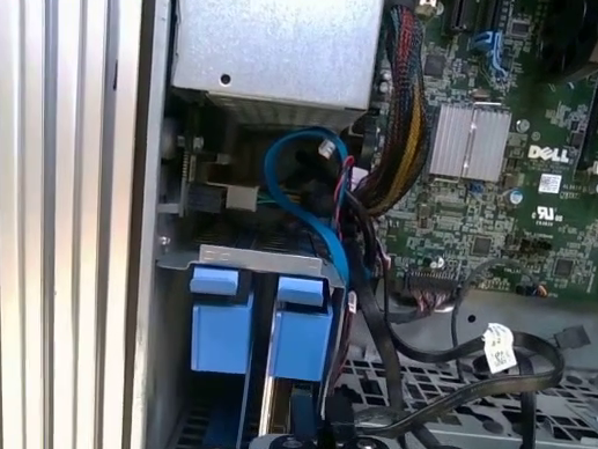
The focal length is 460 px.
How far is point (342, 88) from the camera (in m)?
0.143
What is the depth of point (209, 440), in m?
0.244
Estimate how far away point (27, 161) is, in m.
0.314
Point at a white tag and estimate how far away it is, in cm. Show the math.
Location: (497, 346)
Edge pixels: (483, 349), (513, 345)
Span in pixels = sqrt((513 - 483)**2 + (349 - 345)**2) = 30 px
Actual span ~ 1.4 cm
Distance from the camera = focal length * actual span / span in pixels = 460 * 1.4 / 30 = 21.5 cm
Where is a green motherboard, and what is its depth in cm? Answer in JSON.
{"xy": [556, 228], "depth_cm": 29.5}
